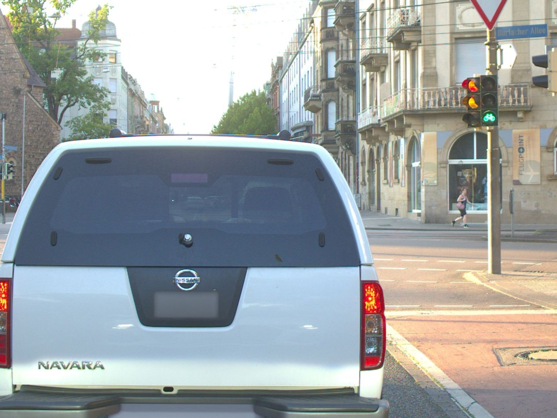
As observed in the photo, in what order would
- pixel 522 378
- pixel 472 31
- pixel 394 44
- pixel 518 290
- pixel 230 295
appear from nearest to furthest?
pixel 230 295, pixel 522 378, pixel 518 290, pixel 472 31, pixel 394 44

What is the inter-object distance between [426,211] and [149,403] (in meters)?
49.0

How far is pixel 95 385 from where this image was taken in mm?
5275

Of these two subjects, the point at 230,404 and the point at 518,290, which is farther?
the point at 518,290

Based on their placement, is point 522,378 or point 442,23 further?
point 442,23

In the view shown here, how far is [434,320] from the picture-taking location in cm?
1371

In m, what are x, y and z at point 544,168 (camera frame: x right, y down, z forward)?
(10.67, -1.61, 49.78)

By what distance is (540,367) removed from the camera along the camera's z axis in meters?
10.2

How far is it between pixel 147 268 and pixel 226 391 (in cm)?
62

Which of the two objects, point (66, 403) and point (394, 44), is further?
point (394, 44)

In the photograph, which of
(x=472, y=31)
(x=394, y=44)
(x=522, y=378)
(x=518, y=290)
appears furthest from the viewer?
(x=394, y=44)

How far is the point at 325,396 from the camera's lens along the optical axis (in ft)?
17.4

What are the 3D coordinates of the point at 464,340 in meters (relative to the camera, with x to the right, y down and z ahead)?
(1.82, 1.28, 12.06)

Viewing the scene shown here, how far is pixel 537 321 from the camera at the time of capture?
13.2 metres

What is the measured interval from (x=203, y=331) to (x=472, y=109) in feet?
151

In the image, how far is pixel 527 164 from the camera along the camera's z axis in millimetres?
50014

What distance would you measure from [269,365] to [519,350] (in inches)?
250

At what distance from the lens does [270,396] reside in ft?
17.3

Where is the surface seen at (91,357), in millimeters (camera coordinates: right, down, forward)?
(-796, 630, 5251)

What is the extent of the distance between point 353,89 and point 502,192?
91.0ft

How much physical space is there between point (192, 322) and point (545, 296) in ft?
38.6

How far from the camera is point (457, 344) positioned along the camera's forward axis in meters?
11.8

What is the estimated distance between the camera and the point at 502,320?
13355 mm
